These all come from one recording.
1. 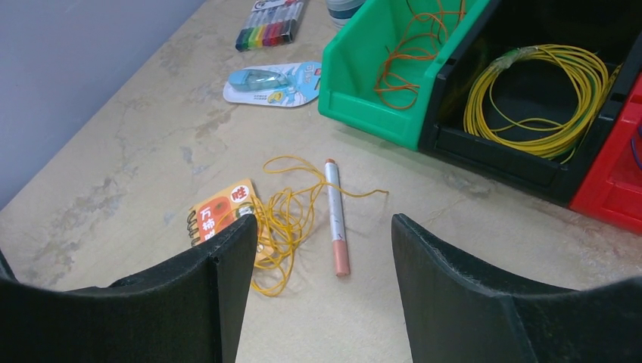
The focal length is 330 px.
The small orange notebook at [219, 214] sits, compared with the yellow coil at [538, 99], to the left in the photo.
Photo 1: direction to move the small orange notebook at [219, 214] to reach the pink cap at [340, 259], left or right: right
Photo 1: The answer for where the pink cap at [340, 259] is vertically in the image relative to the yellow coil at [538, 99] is down.
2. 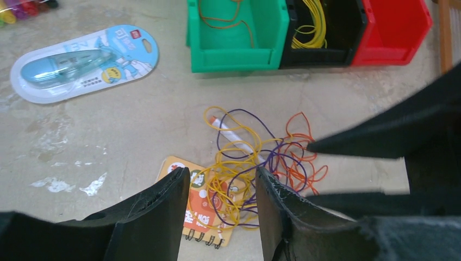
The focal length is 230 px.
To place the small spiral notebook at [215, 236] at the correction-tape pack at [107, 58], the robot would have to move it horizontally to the left in the image.
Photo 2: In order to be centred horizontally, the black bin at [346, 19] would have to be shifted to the left.
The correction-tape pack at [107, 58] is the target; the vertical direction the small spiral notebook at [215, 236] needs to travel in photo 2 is up.
